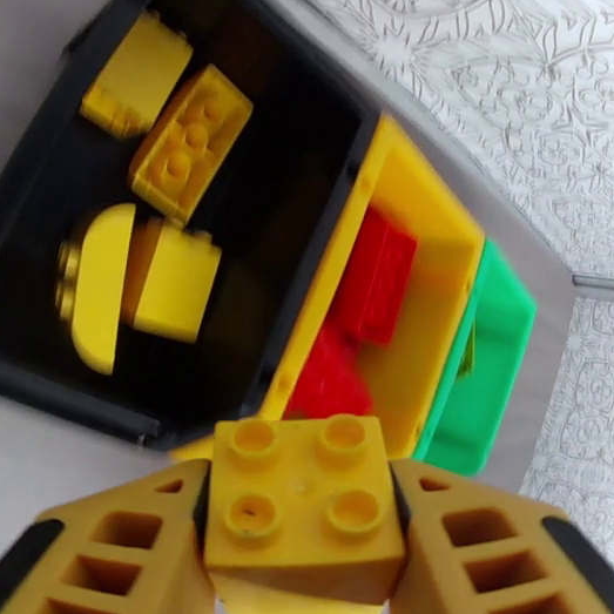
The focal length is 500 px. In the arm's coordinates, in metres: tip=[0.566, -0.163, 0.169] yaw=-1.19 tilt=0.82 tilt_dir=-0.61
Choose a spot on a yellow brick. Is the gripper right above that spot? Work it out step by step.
Yellow brick: pixel (304, 521)
Going straight down, the gripper lands at: (84, 359)
Offset right in the image ≈ -0.012 m (measured in the arm's xy plane; from this camera angle, the point appears right of the landing spot)
Offset up in the image ≈ 0.005 m (measured in the arm's xy plane; from this camera angle, the point appears below the landing spot)
Image right, in the arm's axes = (cos(yaw), sin(yaw)) = (cos(-1.19), sin(-1.19)) = (0.372, -0.928)
Image up, in the arm's axes = (-sin(yaw), cos(yaw)) = (0.928, 0.372)
Move = offset right * image right + offset up * image up = -0.012 * (0.372, -0.928) + 0.005 * (0.928, 0.372) = (0.000, 0.013) m
New position = tip + move = (0.566, -0.163) + (0.000, 0.013) = (0.566, -0.150) m
Length of the move = sqrt(0.000^2 + 0.013^2) = 0.013 m
Lined up (within 0.02 m)? 0.013 < 0.02, so yes
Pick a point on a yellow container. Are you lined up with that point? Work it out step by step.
Yellow container: pixel (398, 182)
Going straight down, the gripper lands at: (84, 359)
Offset right in the image ≈ 0.145 m
Offset up in the image ≈ 0.072 m
Image right, in the arm's axes = (cos(yaw), sin(yaw)) = (cos(-1.19), sin(-1.19)) = (0.372, -0.928)
Image up, in the arm's axes = (-sin(yaw), cos(yaw)) = (0.928, 0.372)
Move = offset right * image right + offset up * image up = 0.145 * (0.372, -0.928) + 0.072 * (0.928, 0.372) = (0.121, -0.108) m
New position = tip + move = (0.566, -0.163) + (0.121, -0.108) = (0.687, -0.271) m
Length of the move = sqrt(0.121^2 + (-0.108)^2) = 0.162 m
Lined up (within 0.02 m)? 0.162 >= 0.02, so no
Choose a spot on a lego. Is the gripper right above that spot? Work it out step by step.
Lego: pixel (174, 167)
Going straight down, the gripper lands at: (84, 359)
Offset right in the image ≈ 0.045 m
Offset up in the image ≈ 0.076 m
Image right, in the arm's axes = (cos(yaw), sin(yaw)) = (cos(-1.19), sin(-1.19)) = (0.372, -0.928)
Image up, in the arm's axes = (-sin(yaw), cos(yaw)) = (0.928, 0.372)
Move = offset right * image right + offset up * image up = 0.045 * (0.372, -0.928) + 0.076 * (0.928, 0.372) = (0.087, -0.013) m
New position = tip + move = (0.566, -0.163) + (0.087, -0.013) = (0.653, -0.176) m
Length of the move = sqrt(0.087^2 + (-0.013)^2) = 0.088 m
Lined up (within 0.02 m)? 0.088 >= 0.02, so no
